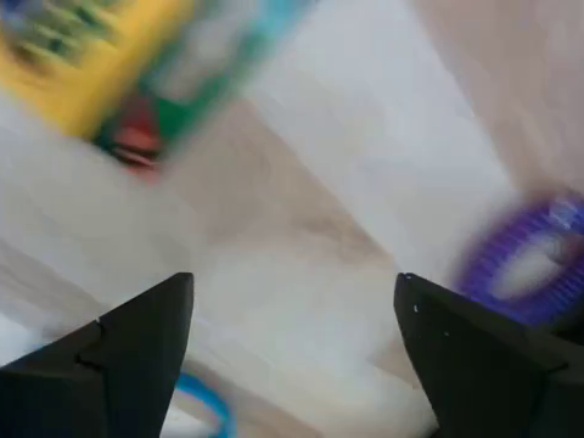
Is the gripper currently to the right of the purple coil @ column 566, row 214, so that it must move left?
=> no
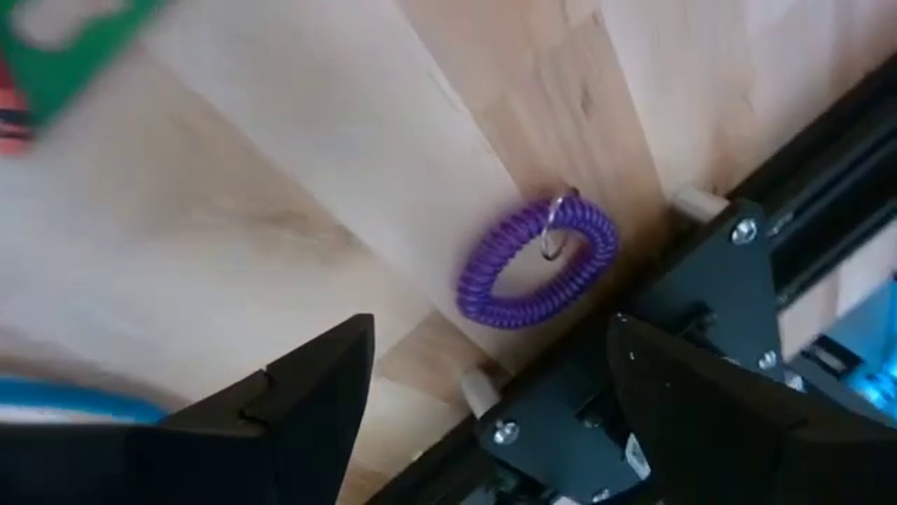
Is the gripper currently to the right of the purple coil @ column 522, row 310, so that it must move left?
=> no
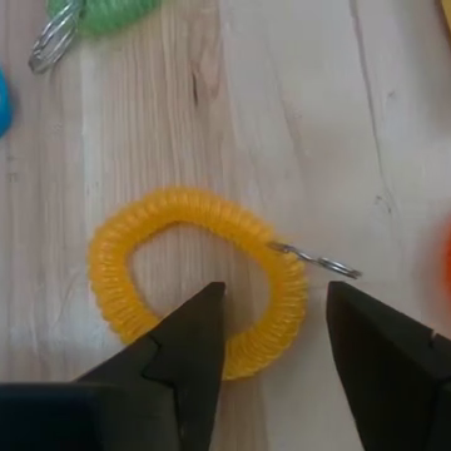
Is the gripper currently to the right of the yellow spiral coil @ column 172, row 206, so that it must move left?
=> yes
